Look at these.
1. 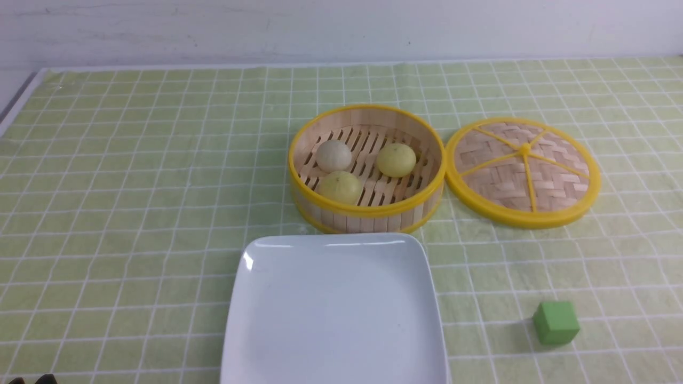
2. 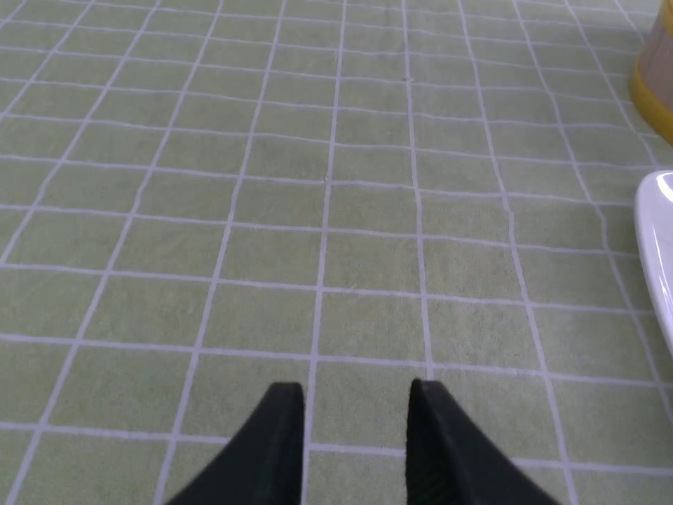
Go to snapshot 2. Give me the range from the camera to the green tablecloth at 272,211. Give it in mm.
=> Depth: 322 mm.
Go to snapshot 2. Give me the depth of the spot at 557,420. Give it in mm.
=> The camera is 246 mm from the spot at 557,420.
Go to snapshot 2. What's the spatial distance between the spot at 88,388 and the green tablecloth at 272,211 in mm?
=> roughly 126 mm
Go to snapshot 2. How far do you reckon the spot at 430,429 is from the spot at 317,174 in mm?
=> 264 mm or so.
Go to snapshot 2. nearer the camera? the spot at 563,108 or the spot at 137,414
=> The spot at 137,414 is closer to the camera.
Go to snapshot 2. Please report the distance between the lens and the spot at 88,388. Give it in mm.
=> Looks like 239 mm.
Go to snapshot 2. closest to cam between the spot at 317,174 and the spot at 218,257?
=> The spot at 218,257 is the nearer one.
